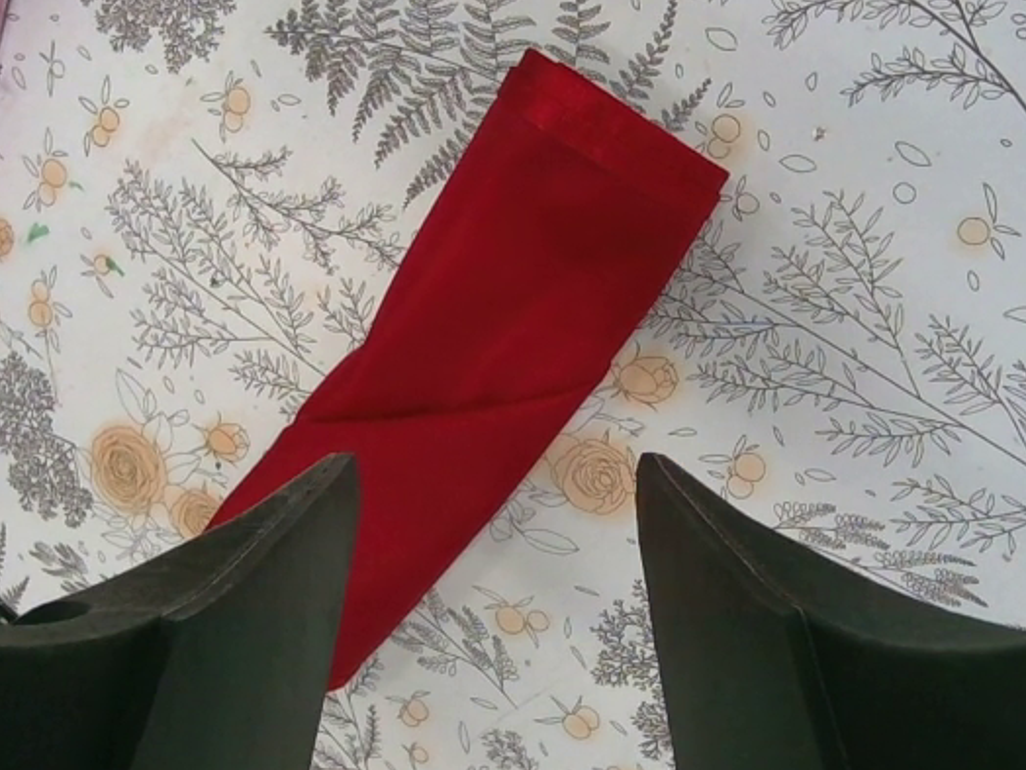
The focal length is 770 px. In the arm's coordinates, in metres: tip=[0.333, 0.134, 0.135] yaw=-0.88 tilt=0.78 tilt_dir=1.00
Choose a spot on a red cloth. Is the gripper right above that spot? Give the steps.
Red cloth: at (568, 212)
Going straight down, the gripper lands at: (593, 388)
Gap right in the picture ≈ -0.004 m
Gap up in the picture ≈ 0.054 m
Picture right, in the arm's axes = (cos(yaw), sin(yaw)) = (cos(-0.88), sin(-0.88)) = (0.637, -0.771)
Picture up, in the arm's axes = (-sin(yaw), cos(yaw)) = (0.771, 0.637)
Move = gap right * picture right + gap up * picture up = -0.004 * (0.637, -0.771) + 0.054 * (0.771, 0.637) = (0.039, 0.037) m
Target = tip + move = (0.333, 0.134) + (0.039, 0.037) = (0.372, 0.171) m
Length of the move = sqrt(0.039^2 + 0.037^2) = 0.054 m
Lined up (within 0.02 m)? 0.054 >= 0.02, so no
